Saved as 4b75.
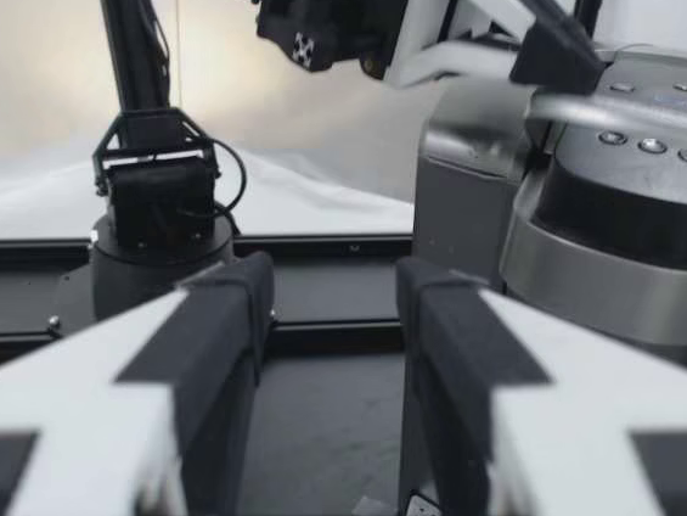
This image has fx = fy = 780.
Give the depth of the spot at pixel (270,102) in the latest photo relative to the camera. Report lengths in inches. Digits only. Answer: 41.1
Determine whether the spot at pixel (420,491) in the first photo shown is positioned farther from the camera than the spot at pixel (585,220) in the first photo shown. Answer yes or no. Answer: yes
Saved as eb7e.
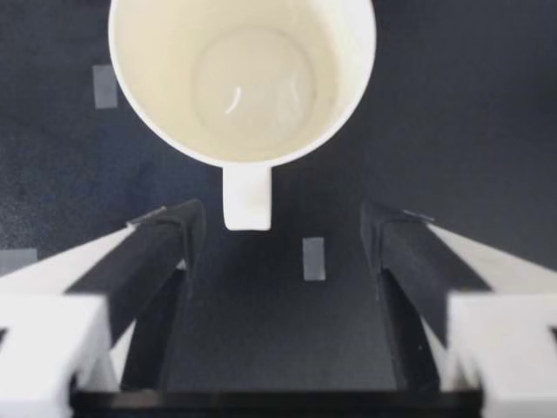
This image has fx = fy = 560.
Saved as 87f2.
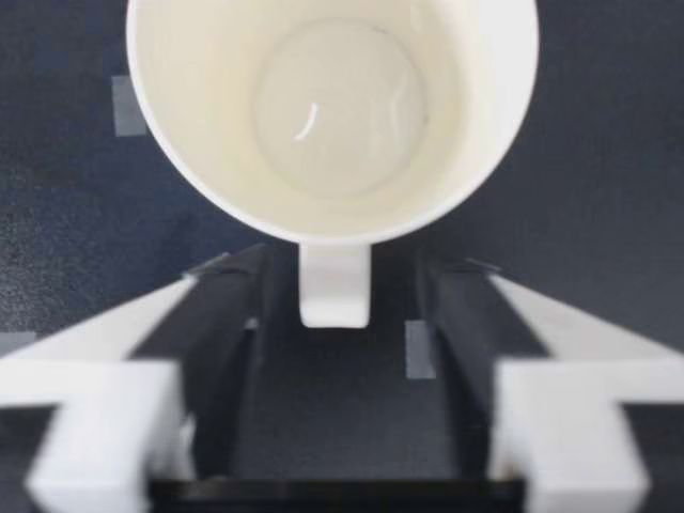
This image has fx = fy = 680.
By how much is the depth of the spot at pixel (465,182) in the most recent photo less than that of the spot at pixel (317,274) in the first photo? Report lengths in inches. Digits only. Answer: 27.6
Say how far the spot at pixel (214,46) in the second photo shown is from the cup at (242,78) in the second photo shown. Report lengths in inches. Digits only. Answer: 0.7
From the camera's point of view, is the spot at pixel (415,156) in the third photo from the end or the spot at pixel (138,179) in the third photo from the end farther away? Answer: spot at pixel (415,156) in the third photo from the end
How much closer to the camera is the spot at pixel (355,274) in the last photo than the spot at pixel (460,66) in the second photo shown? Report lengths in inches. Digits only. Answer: 4.0
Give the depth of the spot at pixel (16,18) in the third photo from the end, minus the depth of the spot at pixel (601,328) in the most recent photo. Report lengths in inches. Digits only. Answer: 32.5
